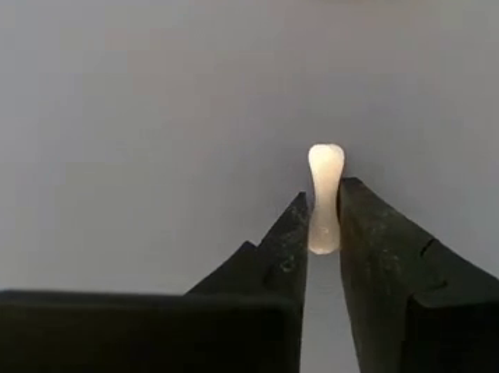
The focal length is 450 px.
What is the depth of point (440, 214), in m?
0.101
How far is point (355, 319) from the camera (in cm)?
9.0
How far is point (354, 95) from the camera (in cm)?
10.1
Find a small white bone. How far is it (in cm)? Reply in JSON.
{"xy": [324, 155], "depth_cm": 10.0}
